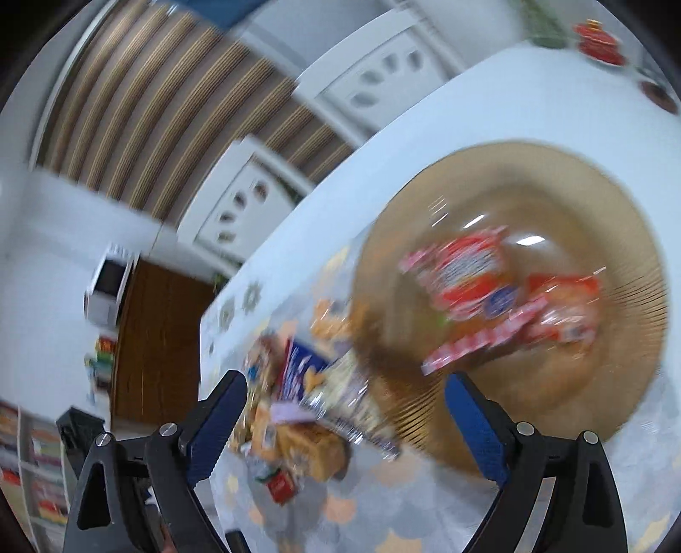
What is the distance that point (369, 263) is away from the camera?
9.85 inches

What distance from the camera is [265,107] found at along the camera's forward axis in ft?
3.90

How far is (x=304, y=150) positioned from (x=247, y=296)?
1329 mm

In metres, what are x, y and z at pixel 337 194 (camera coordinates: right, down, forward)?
(-0.008, -0.194, 0.456)

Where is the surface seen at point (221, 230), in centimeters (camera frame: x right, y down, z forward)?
(-33.7, -19.5, 66.6)

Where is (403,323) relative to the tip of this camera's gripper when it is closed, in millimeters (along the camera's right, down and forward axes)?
(57, -15, 117)

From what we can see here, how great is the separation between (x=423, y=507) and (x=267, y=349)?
0.968ft

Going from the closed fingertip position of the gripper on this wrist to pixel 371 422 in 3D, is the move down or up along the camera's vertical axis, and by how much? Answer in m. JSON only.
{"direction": "down", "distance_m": 0.081}

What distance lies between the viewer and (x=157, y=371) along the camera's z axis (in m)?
1.12

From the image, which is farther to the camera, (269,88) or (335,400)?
(269,88)

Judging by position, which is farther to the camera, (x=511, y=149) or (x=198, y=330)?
(x=198, y=330)

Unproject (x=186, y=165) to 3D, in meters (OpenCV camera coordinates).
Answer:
(-0.961, -0.838, 1.269)

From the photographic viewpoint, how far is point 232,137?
1260 millimetres

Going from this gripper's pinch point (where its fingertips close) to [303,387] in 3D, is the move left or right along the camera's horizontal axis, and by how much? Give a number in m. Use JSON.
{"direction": "left", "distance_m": 0.047}

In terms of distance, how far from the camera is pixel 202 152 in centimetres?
126.0

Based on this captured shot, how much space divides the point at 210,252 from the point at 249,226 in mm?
150

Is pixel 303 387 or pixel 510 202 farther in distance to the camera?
pixel 303 387

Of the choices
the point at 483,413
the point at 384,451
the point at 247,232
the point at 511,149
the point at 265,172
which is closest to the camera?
the point at 483,413

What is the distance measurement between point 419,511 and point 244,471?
0.33 meters

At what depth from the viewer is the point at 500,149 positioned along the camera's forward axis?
18.5 centimetres

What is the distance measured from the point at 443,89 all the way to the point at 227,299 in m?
0.69

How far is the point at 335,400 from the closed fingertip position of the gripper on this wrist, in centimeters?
13.9

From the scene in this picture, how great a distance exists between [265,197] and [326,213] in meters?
0.27

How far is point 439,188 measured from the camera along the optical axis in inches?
9.09

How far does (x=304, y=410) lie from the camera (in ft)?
0.92

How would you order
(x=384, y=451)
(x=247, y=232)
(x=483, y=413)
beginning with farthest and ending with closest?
(x=247, y=232), (x=384, y=451), (x=483, y=413)

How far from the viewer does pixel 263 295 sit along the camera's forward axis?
0.51 metres
